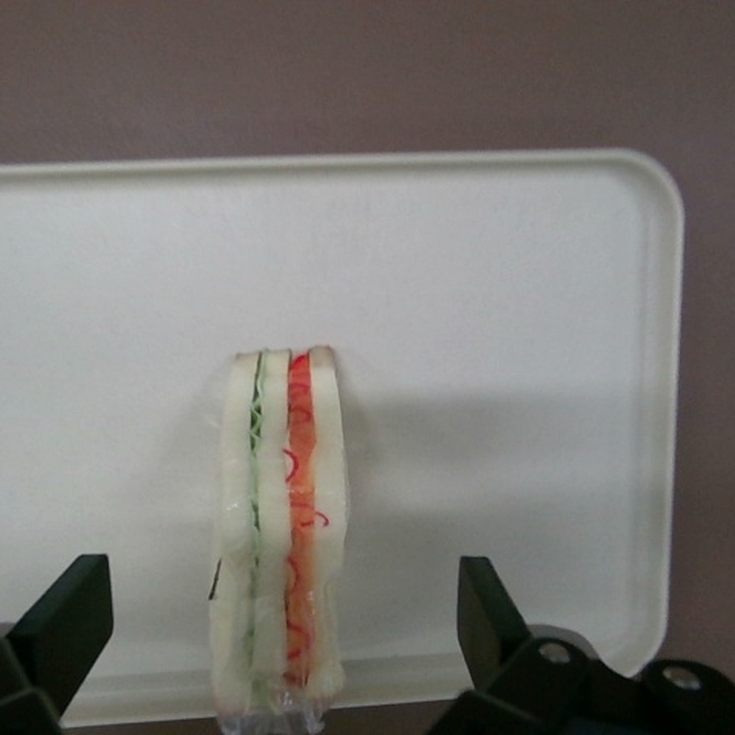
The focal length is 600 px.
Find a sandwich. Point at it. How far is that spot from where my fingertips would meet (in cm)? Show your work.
Where the fingertips would meet: at (289, 565), depth: about 16.3 cm
Sandwich: at (282, 536), depth: about 22.4 cm
Forward = object depth - fingertip depth = 22.4 - 16.3 = 6.1 cm
Right of the fingertips: about -0.7 cm
Down from the fingertips: about 0.9 cm
Distance = sqrt(forward^2 + right^2 + down^2) = sqrt(6.1^2 + (-0.7)^2 + 0.9^2) = 6.2 cm
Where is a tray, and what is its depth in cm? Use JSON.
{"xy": [22, 383], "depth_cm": 27.3}
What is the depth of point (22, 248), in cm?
26.5
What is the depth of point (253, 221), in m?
0.270
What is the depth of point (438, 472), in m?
0.290
